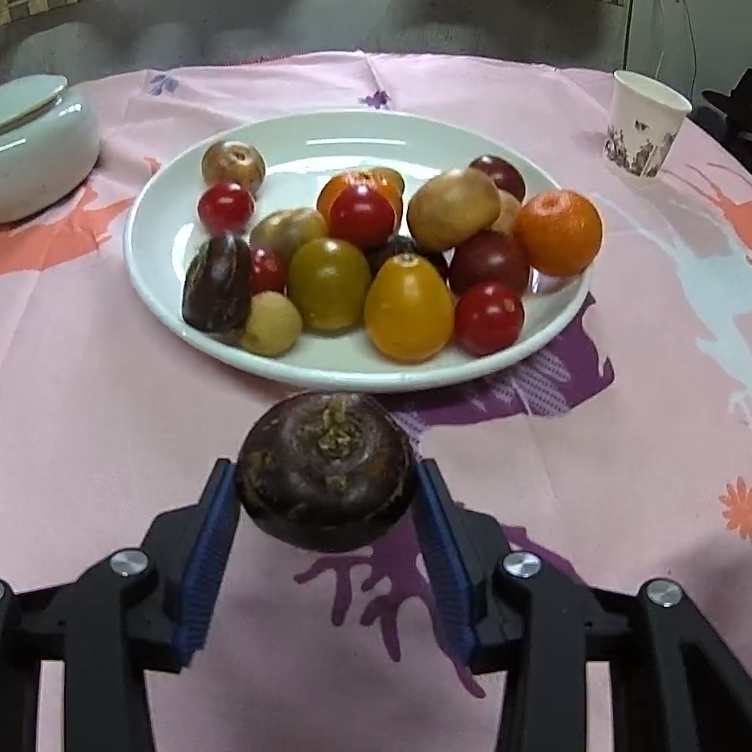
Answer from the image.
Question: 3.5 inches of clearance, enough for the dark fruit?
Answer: Yes

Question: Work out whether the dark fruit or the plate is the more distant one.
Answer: The plate

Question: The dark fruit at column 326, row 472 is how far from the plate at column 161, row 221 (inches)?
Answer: 8.2 inches

